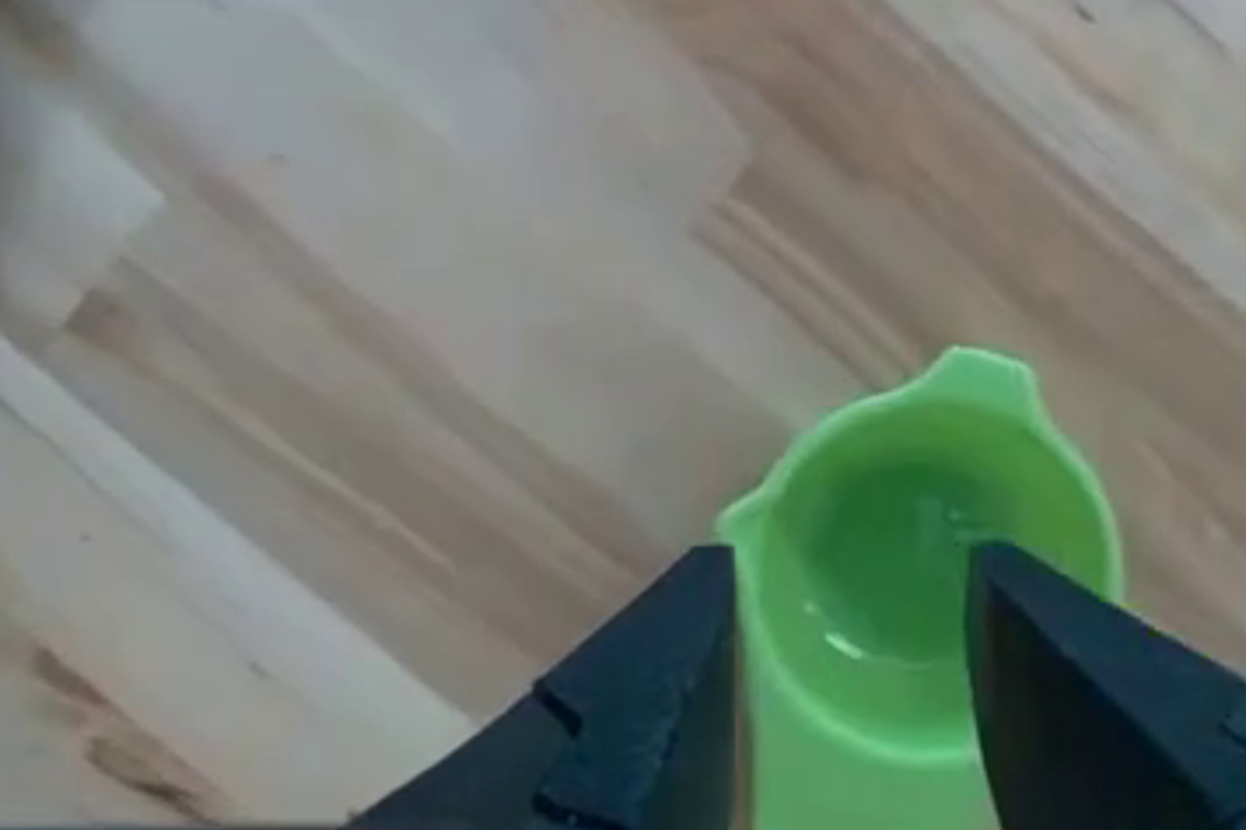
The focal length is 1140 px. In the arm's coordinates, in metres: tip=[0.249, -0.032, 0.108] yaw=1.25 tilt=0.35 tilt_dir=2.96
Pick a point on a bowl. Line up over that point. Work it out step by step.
Bowl: at (918, 586)
Going straight down, the gripper lands at: (840, 488)
Gap right in the picture ≈ 0.016 m
Gap up in the picture ≈ -0.021 m
Picture right, in the arm's axes = (cos(yaw), sin(yaw)) = (cos(1.25), sin(1.25)) = (0.315, 0.949)
Picture up, in the arm's axes = (-sin(yaw), cos(yaw)) = (-0.949, 0.315)
Move = gap right × picture right + gap up × picture up = 0.016 × (0.315, 0.949) + (-0.021) × (-0.949, 0.315) = (0.025, 0.009) m
Target = tip + move = (0.249, -0.032) + (0.025, 0.009) = (0.274, -0.023) m
Length of the move = √(0.025² + 0.009²) = 0.027 m
Lined up already (within 0.02 m)? 0.027 ≥ 0.02, so no
